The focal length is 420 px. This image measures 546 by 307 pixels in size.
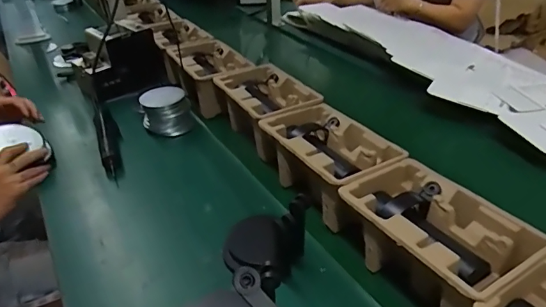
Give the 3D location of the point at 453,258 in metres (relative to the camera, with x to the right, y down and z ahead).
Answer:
(0.198, 0.115, 0.458)

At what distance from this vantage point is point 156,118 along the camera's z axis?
2.855 feet

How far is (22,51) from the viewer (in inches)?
55.34

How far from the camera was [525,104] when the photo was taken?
0.917 meters

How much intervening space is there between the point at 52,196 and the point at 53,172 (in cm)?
8.9

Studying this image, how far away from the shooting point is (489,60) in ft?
3.583

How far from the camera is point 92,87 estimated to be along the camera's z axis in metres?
1.025

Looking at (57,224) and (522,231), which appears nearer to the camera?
(522,231)

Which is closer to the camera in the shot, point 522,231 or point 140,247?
point 522,231

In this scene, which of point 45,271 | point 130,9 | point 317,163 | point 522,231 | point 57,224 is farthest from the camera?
point 130,9

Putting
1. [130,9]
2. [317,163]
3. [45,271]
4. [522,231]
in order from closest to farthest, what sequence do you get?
1. [522,231]
2. [317,163]
3. [45,271]
4. [130,9]

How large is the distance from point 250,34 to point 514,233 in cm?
156.6

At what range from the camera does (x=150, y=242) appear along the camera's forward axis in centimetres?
66.3

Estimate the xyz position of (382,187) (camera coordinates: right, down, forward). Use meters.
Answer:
(0.159, 0.049, 0.606)

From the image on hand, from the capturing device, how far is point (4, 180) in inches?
27.97

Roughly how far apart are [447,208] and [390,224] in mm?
93

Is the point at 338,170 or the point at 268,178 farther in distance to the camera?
the point at 268,178

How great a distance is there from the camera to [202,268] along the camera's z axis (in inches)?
23.73

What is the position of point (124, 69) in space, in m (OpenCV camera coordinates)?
(-0.371, -0.210, 1.043)

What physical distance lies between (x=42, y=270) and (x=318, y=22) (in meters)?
1.034

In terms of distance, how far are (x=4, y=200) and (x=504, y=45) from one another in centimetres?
203.1

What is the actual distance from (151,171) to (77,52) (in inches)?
25.23

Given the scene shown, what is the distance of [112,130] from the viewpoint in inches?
31.99
